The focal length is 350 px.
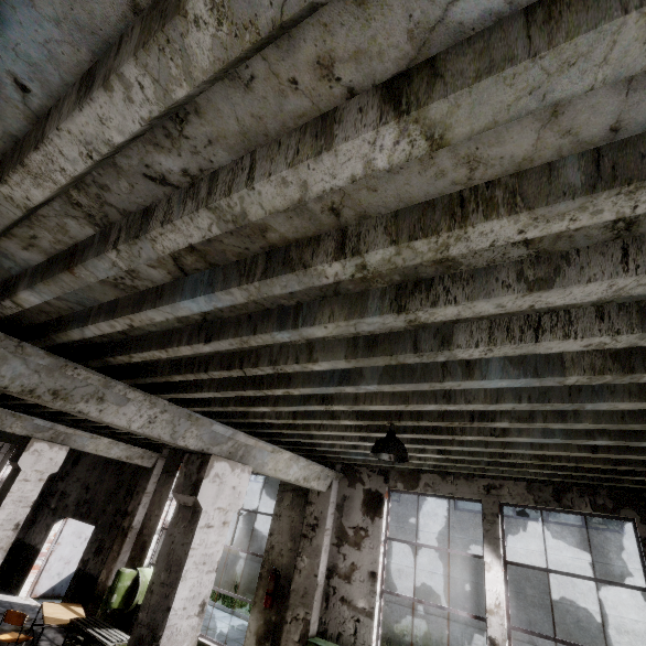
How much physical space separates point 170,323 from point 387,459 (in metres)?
2.75

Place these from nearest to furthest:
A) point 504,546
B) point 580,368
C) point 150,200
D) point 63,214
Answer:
point 150,200, point 63,214, point 580,368, point 504,546

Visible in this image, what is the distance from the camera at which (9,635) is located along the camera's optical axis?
707cm

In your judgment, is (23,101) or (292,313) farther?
(292,313)

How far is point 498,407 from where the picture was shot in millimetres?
3028

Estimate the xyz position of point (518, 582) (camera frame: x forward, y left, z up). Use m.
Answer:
(12.46, -6.97, -9.22)

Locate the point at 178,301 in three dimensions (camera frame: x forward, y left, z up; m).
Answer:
(2.44, 0.98, 0.15)

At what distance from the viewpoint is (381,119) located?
3.69 ft

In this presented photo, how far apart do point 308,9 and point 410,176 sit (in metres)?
0.69

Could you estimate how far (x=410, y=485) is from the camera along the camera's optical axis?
652cm

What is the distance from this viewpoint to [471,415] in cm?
352

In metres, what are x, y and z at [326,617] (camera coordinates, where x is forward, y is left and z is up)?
(6.19, -0.08, -5.10)

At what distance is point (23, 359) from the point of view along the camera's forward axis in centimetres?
335

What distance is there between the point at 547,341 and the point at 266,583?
7541 millimetres

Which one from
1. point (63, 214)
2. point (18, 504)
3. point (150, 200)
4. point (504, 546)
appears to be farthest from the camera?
point (18, 504)

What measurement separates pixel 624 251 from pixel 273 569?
25.8 feet

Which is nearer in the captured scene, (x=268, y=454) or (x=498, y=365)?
(x=498, y=365)

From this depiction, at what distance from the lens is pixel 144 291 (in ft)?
8.89

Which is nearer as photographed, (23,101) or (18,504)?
(23,101)

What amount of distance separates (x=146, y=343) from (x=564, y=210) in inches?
136

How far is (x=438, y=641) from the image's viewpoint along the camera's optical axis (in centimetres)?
1289

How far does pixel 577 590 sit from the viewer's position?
38.0ft

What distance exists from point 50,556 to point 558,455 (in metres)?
15.0
